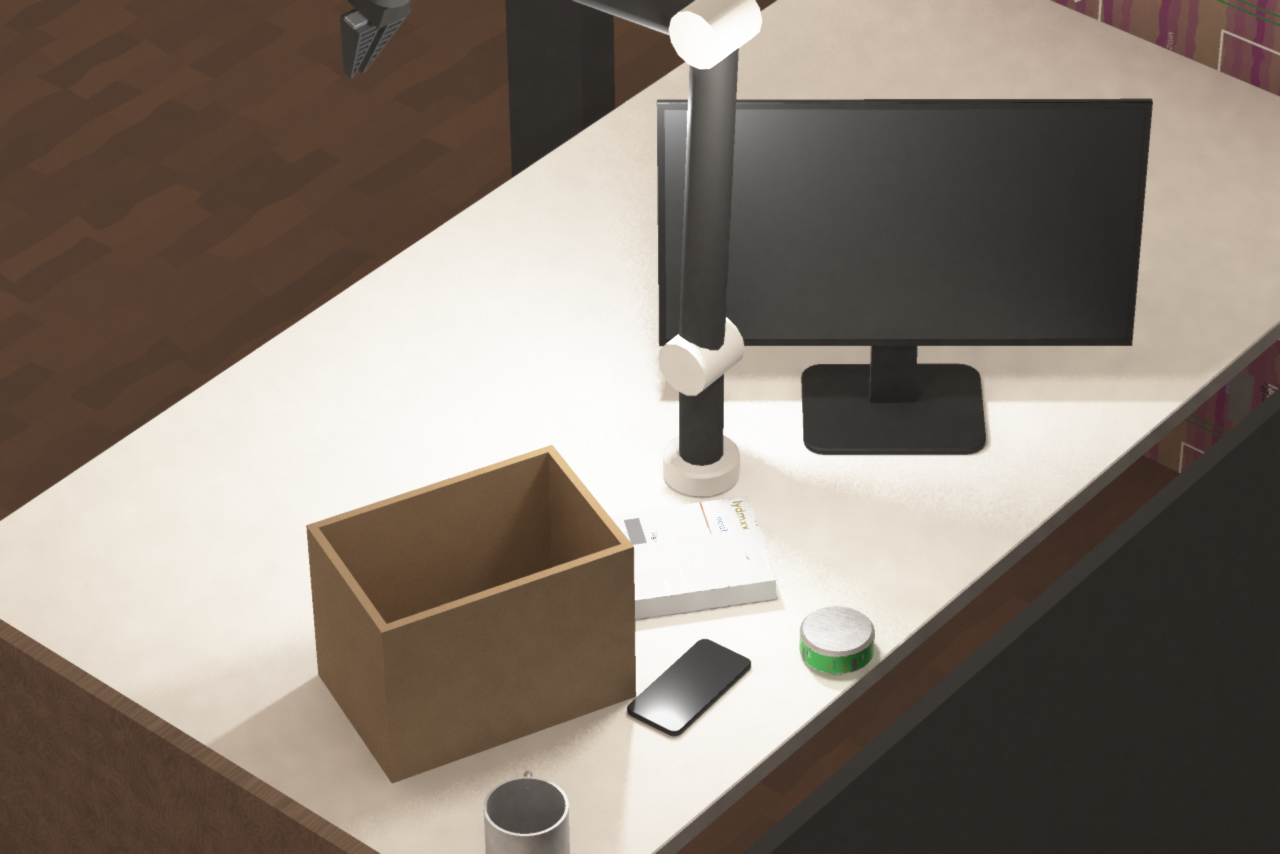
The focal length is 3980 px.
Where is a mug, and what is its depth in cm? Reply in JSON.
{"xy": [526, 817], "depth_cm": 425.4}
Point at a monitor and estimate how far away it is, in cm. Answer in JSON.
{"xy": [917, 246], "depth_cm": 468.4}
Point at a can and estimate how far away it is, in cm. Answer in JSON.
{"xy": [837, 640], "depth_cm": 446.8}
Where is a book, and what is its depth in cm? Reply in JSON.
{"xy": [698, 557], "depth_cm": 458.8}
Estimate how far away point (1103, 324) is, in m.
4.753
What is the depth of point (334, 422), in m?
4.840
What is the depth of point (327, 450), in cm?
479.7
